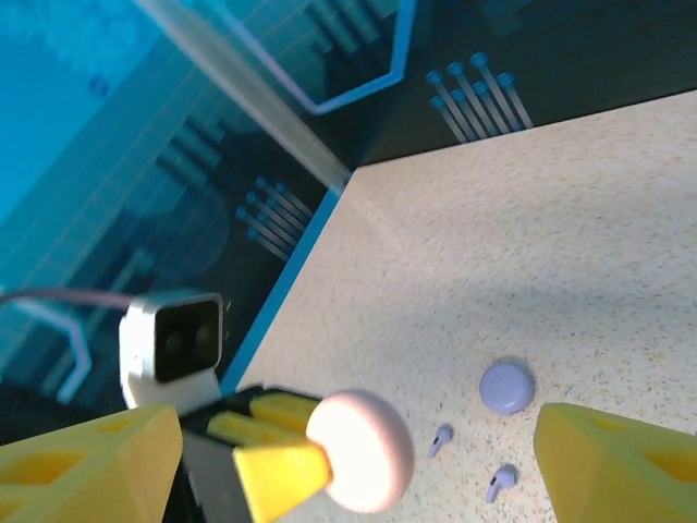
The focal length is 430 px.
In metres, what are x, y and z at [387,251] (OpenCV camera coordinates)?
(0.057, -0.023, 0.657)

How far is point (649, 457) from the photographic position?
6.8 centimetres

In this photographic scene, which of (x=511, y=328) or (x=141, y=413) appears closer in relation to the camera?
(x=141, y=413)

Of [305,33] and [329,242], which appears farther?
[329,242]

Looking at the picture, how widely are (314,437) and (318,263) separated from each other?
60.1 centimetres

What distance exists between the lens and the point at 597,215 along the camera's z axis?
0.45 m

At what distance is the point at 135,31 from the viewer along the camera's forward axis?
26.83 inches

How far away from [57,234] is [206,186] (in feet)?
0.80

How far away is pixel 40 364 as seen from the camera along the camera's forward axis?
613 millimetres

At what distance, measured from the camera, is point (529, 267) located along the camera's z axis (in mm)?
471

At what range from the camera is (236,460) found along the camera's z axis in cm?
17.3

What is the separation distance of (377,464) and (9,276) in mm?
651

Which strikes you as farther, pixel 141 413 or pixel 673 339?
pixel 673 339

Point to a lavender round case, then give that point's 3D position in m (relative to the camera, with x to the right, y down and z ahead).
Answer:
[506, 386], at (0.145, 0.111, 0.391)

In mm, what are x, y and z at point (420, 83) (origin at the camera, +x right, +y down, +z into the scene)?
(104, -268, 624)

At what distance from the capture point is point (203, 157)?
75.9 centimetres

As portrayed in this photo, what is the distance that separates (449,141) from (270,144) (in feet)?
1.16

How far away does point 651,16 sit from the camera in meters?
0.42
